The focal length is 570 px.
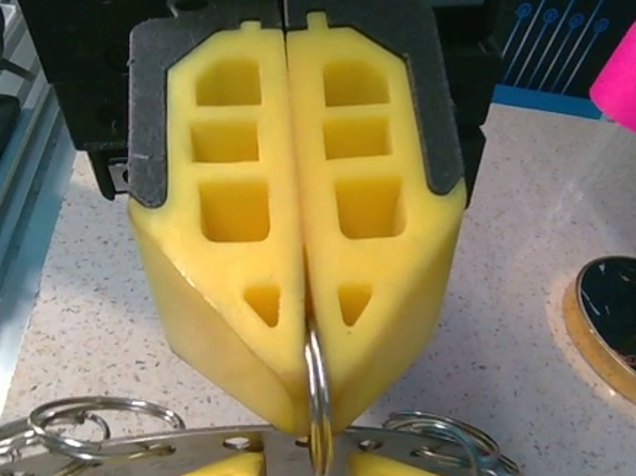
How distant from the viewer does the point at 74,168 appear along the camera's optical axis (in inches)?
17.51

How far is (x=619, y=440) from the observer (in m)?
0.37

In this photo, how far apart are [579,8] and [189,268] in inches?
30.84

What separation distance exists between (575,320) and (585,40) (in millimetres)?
476

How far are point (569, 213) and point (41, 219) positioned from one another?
47.6cm

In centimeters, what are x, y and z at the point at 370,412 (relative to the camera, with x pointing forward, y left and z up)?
(34.2, -3.2, -10.6)

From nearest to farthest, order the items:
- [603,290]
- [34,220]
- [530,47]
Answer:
1. [34,220]
2. [603,290]
3. [530,47]

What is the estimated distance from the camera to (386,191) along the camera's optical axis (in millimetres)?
88

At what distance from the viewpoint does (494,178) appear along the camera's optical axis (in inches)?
22.88

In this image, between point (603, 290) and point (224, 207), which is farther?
point (603, 290)

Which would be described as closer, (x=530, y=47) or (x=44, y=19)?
(x=44, y=19)

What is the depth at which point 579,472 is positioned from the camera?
0.35 metres

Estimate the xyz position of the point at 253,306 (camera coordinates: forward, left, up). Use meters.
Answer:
(0.079, 0.009, -0.010)

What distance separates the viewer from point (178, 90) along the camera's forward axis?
3.63 inches

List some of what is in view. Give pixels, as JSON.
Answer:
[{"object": "thin metal ring", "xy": [318, 446]}]

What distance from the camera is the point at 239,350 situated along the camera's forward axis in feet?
0.26

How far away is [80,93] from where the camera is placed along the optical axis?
12.6 centimetres

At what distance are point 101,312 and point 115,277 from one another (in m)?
0.03
